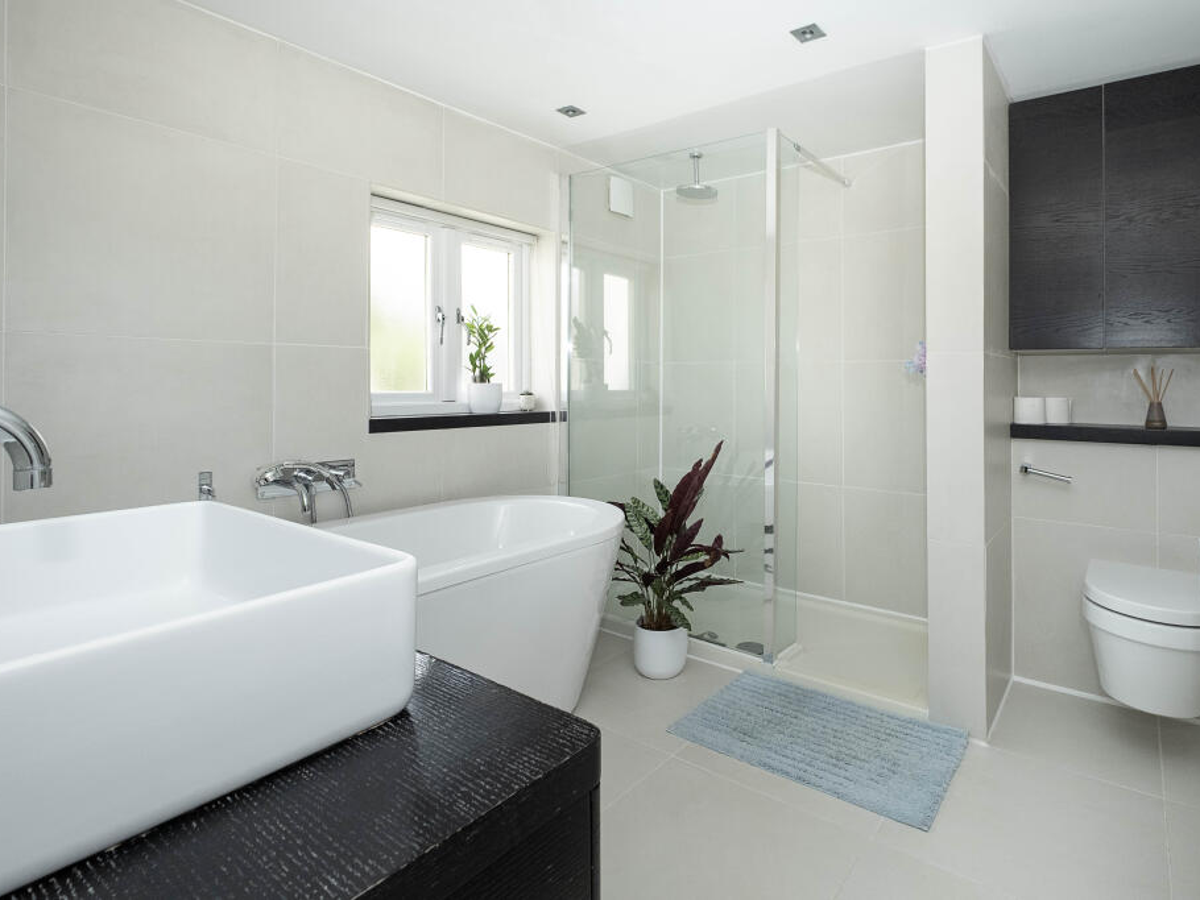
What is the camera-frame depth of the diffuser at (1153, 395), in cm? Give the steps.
Edge pixels: (1153, 362), (1153, 430)
Real span across the line of sight: about 24.0 cm
Span in pixels = 430 - 362 = 68 px
Focal length: about 560 px
Distance from the camera = focal length * real span / span in pixels = 560 * 24.0 / 68 = 197.6 cm
